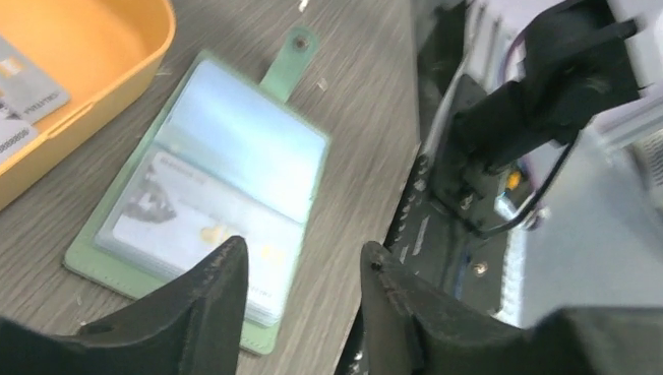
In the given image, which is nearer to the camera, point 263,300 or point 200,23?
point 263,300

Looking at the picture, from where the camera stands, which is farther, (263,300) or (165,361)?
(263,300)

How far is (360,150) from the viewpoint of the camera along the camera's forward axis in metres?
0.330

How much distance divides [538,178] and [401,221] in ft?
0.756

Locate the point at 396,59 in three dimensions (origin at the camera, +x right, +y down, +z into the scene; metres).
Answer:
(0.061, -0.121, 0.422)

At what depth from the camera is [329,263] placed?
0.870 feet

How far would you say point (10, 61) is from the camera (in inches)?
7.73

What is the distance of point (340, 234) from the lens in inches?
11.06

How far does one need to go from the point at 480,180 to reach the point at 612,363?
37.5 centimetres

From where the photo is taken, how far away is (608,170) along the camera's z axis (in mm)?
630

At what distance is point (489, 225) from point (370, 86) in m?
0.153

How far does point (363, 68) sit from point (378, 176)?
0.354 ft

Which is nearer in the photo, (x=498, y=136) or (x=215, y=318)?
(x=215, y=318)

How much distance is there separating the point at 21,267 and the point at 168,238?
2.30 inches

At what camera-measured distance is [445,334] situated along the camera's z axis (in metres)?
0.066

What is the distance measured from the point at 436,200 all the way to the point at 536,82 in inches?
4.45

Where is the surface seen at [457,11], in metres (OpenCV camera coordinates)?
(0.159, -0.224, 0.569)

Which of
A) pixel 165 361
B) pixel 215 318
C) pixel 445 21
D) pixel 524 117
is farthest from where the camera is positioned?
pixel 445 21

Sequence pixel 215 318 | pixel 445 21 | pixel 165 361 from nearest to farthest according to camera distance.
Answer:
pixel 165 361 → pixel 215 318 → pixel 445 21

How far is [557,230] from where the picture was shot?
18.12 inches

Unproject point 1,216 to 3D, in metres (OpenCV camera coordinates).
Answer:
(-0.136, 0.012, 0.173)

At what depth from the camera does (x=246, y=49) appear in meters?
0.305

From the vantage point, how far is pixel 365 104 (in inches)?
14.17
